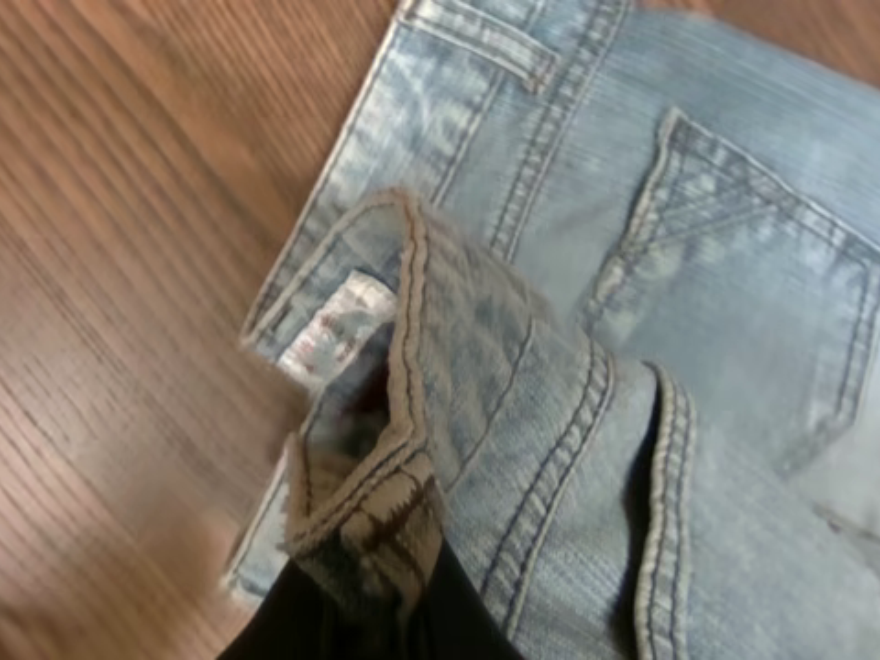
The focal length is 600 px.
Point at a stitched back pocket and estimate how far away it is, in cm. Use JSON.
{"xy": [741, 290], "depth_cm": 22.6}
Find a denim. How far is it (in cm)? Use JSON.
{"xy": [699, 195], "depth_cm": 21.9}
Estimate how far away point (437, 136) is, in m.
0.208
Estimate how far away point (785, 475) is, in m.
0.241
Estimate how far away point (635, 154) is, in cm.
21.4
